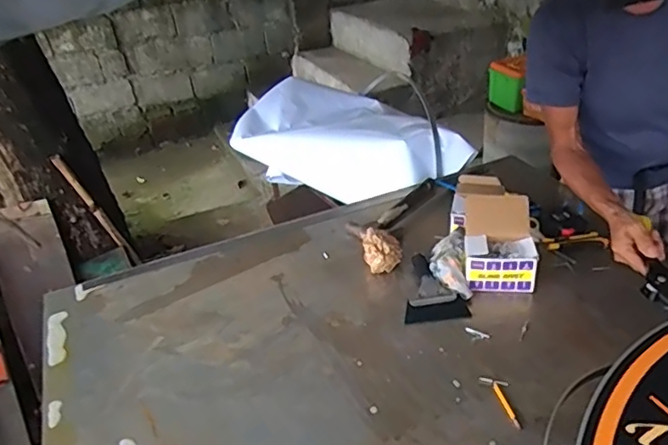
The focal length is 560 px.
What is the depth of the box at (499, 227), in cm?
118.5
